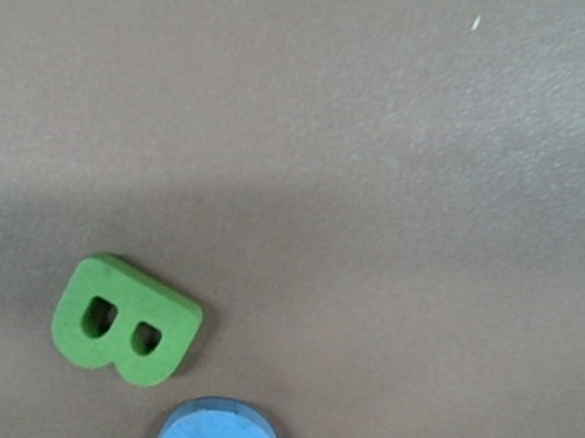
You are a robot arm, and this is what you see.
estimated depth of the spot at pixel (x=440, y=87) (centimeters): 15
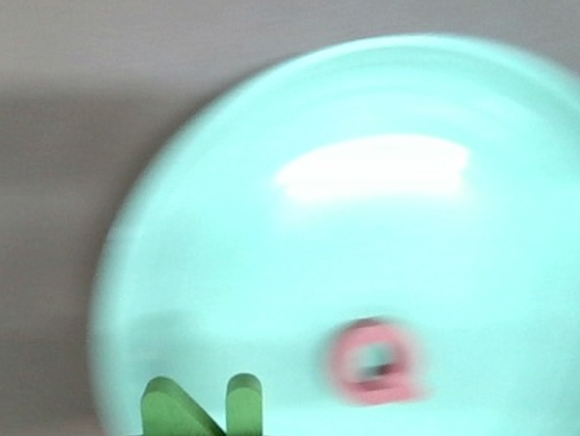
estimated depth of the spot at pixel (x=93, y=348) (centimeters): 21
